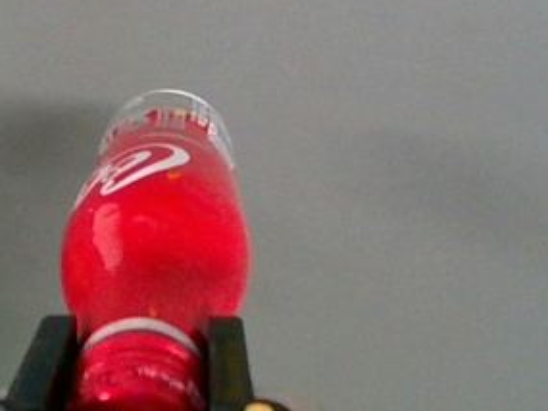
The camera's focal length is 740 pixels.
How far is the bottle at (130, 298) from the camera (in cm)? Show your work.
Real size: about 4.2 cm
Endpoints: (65, 298), (238, 300)
Size in pixels = sqrt((238 - 65)^2 + (300 - 298)^2) = 173 px
Distance = focal length * real size / size in pixels = 740 * 4.2 / 173 = 18.0 cm
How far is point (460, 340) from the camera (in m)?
0.56
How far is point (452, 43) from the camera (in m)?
0.49
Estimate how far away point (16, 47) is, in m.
0.50
